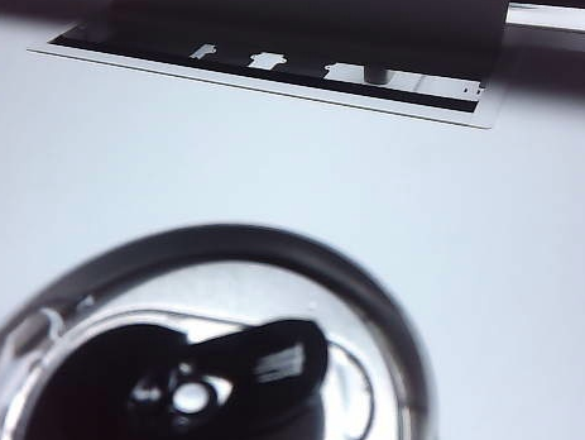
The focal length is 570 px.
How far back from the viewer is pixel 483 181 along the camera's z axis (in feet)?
1.016

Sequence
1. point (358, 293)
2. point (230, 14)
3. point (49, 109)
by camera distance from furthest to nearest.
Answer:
point (230, 14) → point (49, 109) → point (358, 293)

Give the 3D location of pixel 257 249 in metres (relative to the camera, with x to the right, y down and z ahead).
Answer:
(-0.018, 0.015, 0.290)

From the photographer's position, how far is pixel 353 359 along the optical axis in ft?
0.787

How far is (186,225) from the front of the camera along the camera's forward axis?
0.997ft

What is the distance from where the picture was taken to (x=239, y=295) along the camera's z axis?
27.0cm

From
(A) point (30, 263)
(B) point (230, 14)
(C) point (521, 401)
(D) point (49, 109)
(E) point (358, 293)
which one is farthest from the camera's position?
(B) point (230, 14)

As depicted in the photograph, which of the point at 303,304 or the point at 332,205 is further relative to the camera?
the point at 332,205

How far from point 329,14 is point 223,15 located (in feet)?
0.332

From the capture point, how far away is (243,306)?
266 millimetres

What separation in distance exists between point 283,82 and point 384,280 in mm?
202

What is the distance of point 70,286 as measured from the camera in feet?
0.921

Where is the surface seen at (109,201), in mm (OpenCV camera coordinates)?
(-103, -10, 325)

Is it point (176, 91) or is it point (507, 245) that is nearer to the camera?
point (507, 245)

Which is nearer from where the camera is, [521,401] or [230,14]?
[521,401]

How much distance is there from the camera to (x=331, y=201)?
0.309 m

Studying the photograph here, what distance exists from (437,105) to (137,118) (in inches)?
7.97

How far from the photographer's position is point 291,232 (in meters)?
0.290

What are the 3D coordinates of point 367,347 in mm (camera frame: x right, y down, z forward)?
(32, 54, 244)

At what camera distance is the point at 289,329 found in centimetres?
24.8

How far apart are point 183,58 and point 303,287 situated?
26.1 cm

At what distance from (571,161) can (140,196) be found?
24.1cm

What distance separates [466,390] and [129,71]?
13.79 inches
